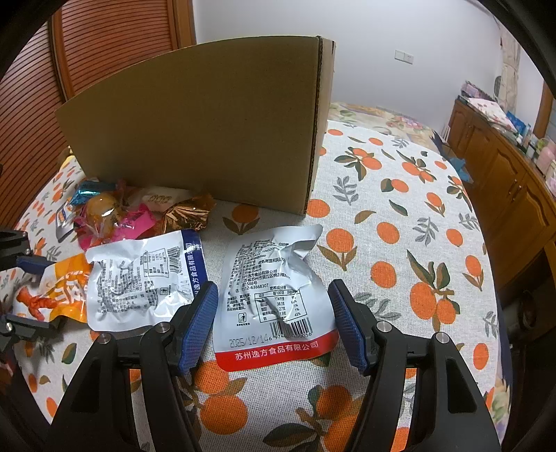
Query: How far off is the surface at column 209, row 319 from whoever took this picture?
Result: Approx. 10.0 cm.
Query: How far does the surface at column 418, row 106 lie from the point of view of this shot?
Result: Approx. 139.4 cm.
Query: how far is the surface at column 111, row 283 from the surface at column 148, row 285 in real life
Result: Approx. 2.8 cm.
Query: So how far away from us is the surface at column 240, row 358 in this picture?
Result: Approx. 9.7 cm.
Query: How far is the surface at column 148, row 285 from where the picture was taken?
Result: Approx. 10.8 cm.
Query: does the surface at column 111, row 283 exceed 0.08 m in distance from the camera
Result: Yes.
